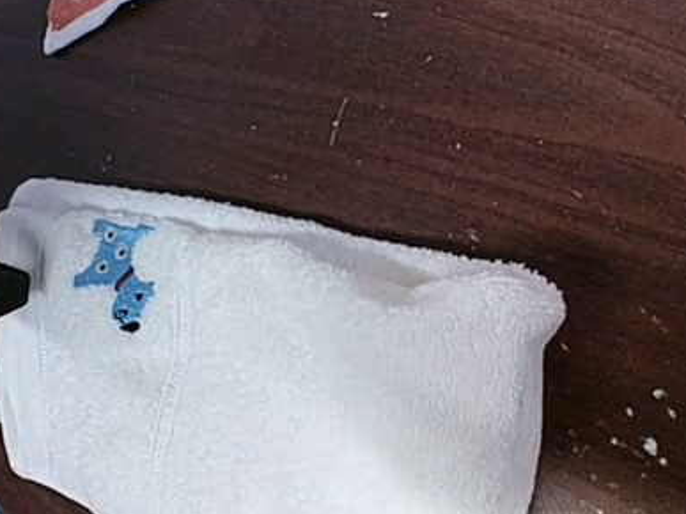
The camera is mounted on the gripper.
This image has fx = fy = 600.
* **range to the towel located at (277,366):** 0.19 meters
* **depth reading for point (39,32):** 0.30 meters
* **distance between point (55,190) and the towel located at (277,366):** 0.14 meters
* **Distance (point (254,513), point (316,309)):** 0.08 meters
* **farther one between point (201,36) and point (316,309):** Point (201,36)
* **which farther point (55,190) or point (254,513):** Point (55,190)
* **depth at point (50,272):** 0.23 meters
